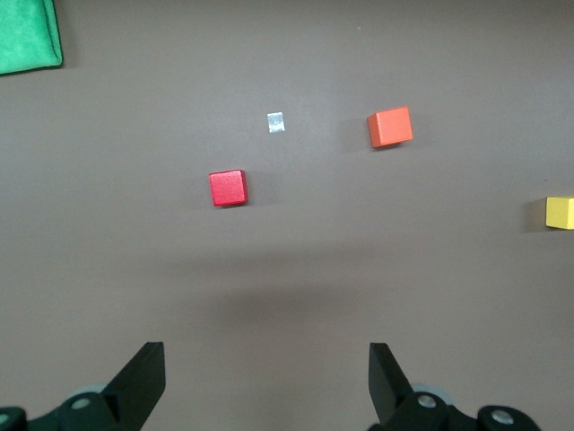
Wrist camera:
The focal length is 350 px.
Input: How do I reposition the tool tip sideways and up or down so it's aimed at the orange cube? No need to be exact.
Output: Right by 16 cm, up by 17 cm
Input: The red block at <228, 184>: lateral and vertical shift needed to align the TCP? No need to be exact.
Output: Left by 8 cm, up by 8 cm
